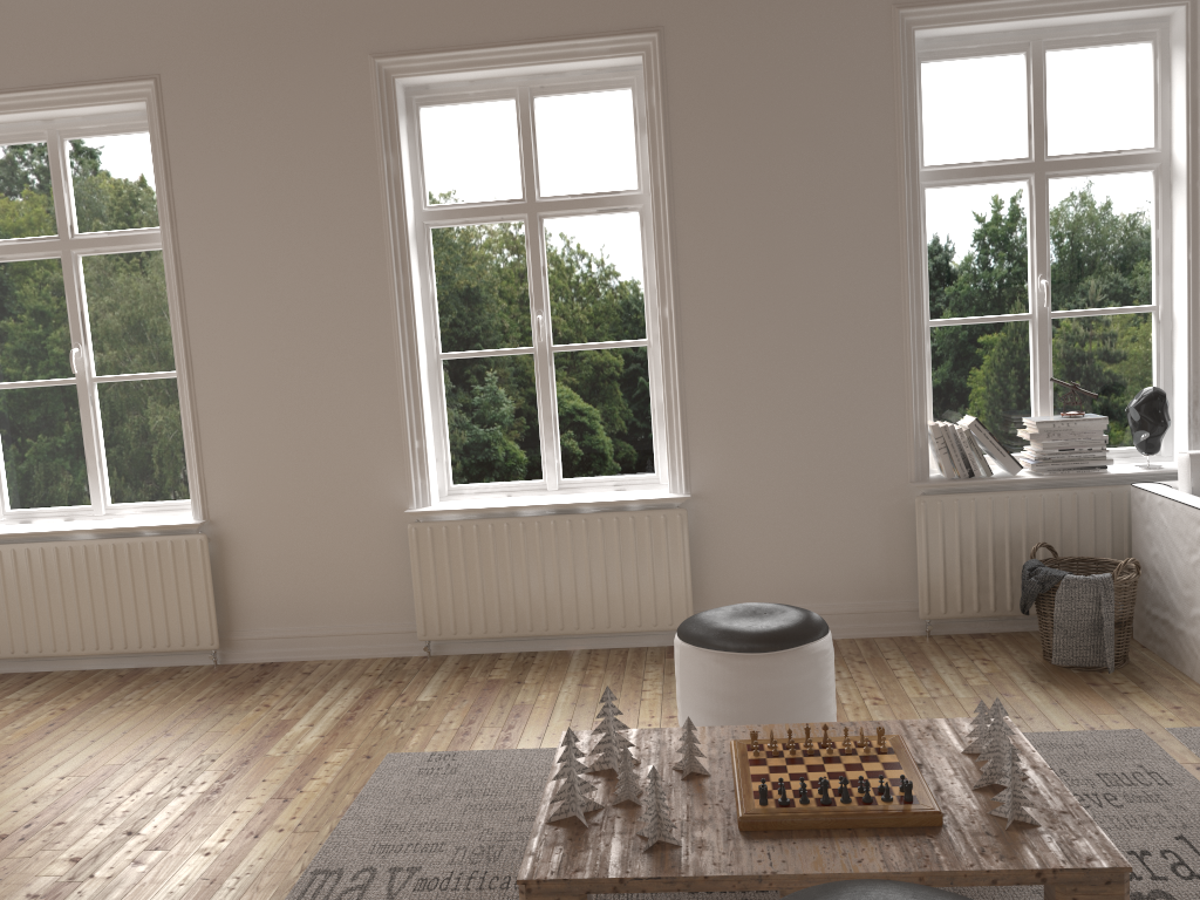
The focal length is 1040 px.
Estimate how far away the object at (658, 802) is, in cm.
219.9
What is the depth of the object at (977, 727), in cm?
252.2
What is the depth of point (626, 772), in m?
2.367
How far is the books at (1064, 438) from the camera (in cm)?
440.7
